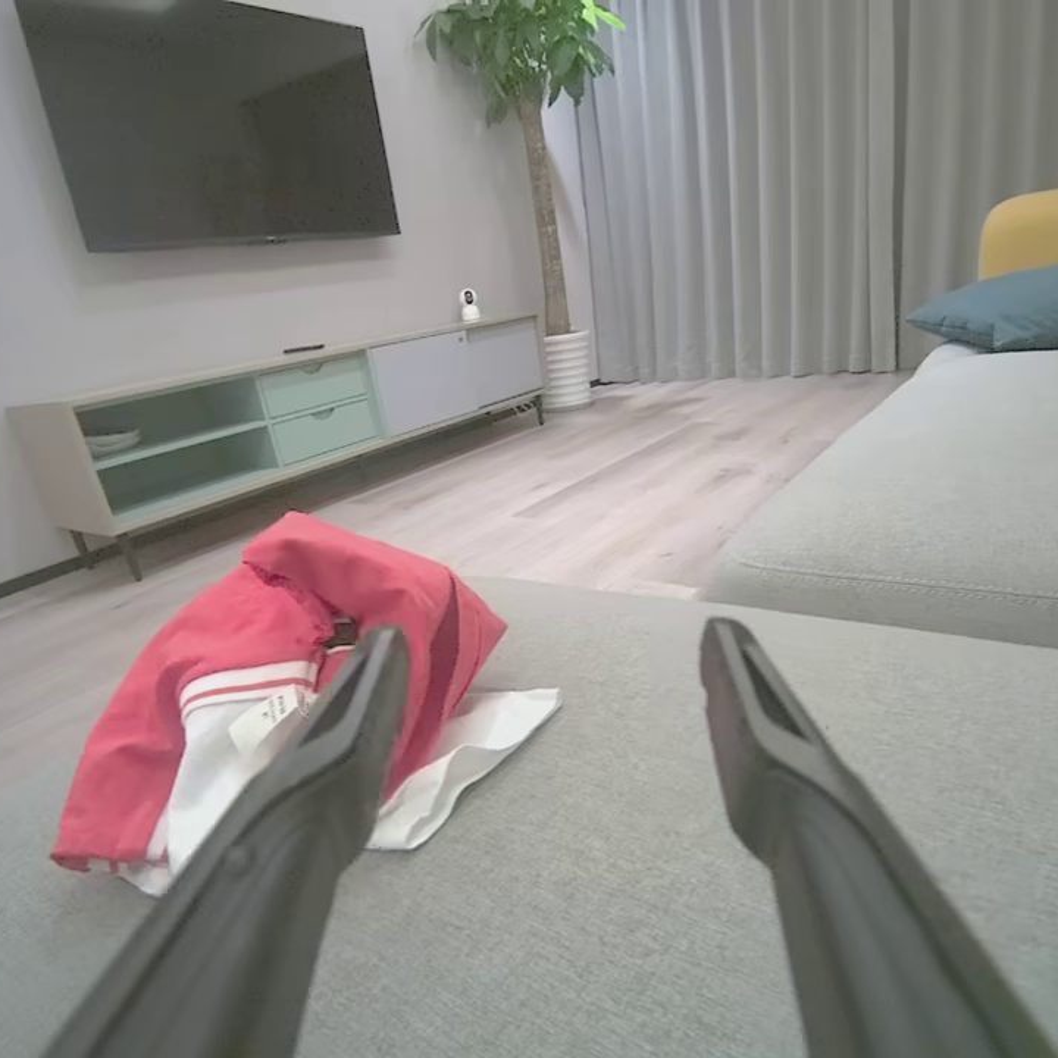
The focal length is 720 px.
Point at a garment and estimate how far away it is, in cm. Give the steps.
Location: (240, 659)
Edges: (118, 871), (430, 560)
Apparent size = √((430 − 118)² + (871 − 560)²) = 441 px
True size ≈ 19.4 cm
Distance from the camera = focal length × true size ÷ apparent size = 720 × 19.4 ÷ 441 = 31.7 cm
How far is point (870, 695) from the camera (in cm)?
35.5
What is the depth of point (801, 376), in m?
3.578
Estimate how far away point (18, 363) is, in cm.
197.2
